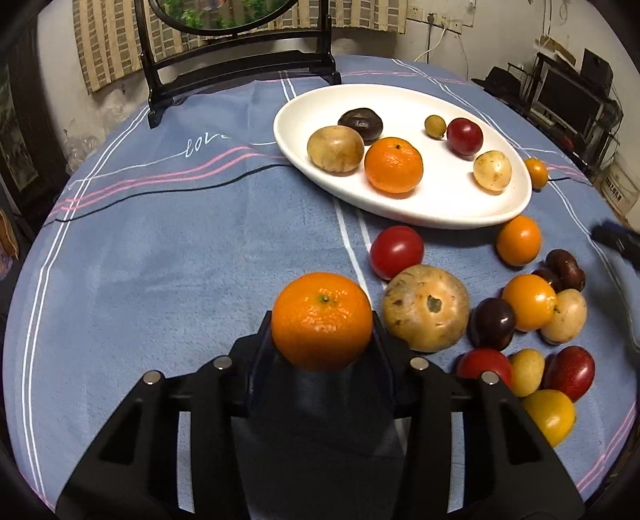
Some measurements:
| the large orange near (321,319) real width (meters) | 0.041 |
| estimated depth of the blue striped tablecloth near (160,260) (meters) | 0.147 |
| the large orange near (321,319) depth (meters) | 0.090 |
